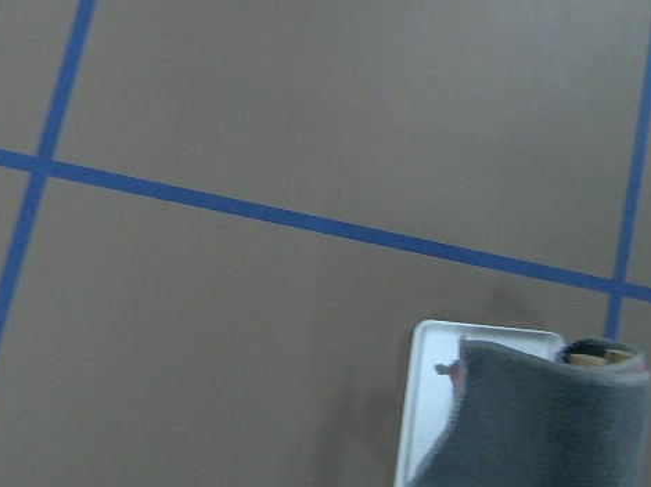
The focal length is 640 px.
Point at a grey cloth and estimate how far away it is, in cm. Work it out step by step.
Location: (545, 433)
Edges: (450, 425), (646, 438)
Apparent span = sqrt((646 - 450)^2 + (438 - 425)^2) = 196 px
True span: about 9.6 cm
Distance from the camera = focal length * true span / apparent span = 640 * 9.6 / 196 = 31.3 cm
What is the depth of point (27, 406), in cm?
36.9
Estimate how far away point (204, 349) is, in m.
0.392
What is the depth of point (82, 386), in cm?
37.6
